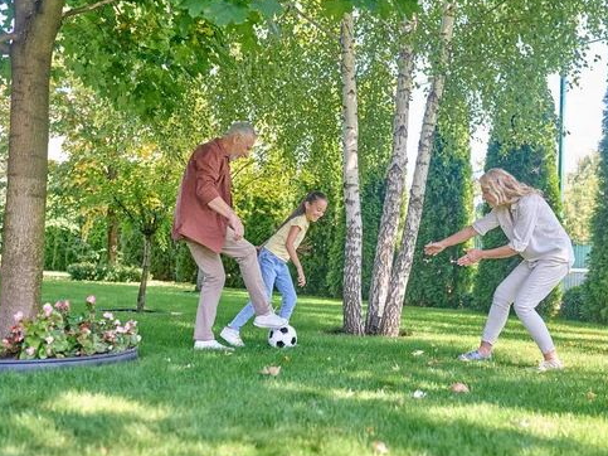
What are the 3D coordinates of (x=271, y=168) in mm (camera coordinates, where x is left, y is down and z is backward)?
(825, -1514, -16335)

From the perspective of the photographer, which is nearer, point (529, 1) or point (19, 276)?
point (19, 276)

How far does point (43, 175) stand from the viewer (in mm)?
5052

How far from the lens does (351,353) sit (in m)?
5.90

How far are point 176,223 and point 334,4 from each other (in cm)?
245

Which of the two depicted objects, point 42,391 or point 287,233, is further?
point 287,233

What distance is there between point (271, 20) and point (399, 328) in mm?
6072

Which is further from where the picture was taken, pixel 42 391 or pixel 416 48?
pixel 416 48

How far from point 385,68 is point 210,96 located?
2.76 meters

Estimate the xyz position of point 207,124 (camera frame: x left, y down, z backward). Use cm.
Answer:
(157, -169, -1053)

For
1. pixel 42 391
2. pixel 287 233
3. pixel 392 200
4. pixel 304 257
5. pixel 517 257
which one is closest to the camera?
pixel 42 391

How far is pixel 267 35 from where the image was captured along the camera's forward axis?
9.05 meters

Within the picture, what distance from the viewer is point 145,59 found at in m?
6.66

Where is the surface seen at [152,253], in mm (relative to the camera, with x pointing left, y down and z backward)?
(5820, 998, -25054)

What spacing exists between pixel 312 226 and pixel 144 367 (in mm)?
15168

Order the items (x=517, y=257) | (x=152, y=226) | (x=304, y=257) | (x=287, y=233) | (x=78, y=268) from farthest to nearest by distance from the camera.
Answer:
(x=78, y=268)
(x=304, y=257)
(x=517, y=257)
(x=152, y=226)
(x=287, y=233)

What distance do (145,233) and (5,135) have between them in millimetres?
13399

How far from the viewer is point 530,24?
7.86m

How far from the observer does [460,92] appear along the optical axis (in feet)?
29.8

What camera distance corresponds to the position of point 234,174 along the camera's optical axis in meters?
16.1

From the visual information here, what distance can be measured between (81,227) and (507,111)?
22587 mm

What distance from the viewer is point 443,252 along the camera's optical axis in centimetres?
1709

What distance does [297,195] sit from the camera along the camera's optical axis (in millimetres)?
19649
